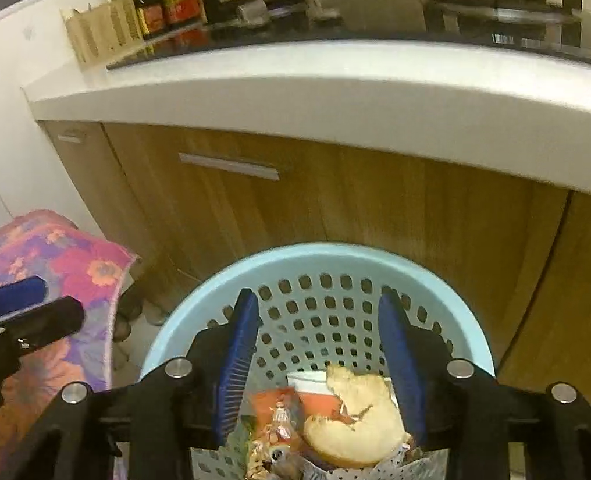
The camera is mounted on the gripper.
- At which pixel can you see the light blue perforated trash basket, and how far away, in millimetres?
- (205, 295), 322 millimeters
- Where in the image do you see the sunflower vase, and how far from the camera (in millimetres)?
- I can't answer that: there isn't a sunflower vase in the photo.
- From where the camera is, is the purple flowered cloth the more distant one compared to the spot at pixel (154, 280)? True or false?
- False
